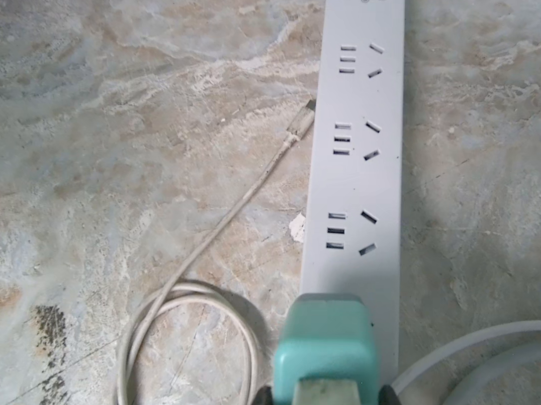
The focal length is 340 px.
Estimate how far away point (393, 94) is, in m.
0.167
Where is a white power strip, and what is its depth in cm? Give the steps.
Location: (353, 227)
Edge pixels: (313, 147), (401, 149)
Apparent size = sqrt((401 - 313)^2 + (149 - 147)^2) = 88 px
Physical size ≈ 4.2 cm
Distance = focal length * physical size / apparent size = 340 * 4.2 / 88 = 16.2 cm
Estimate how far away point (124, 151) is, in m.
0.198
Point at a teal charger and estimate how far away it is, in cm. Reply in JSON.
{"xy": [326, 346], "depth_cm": 7.7}
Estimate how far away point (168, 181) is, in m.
0.193
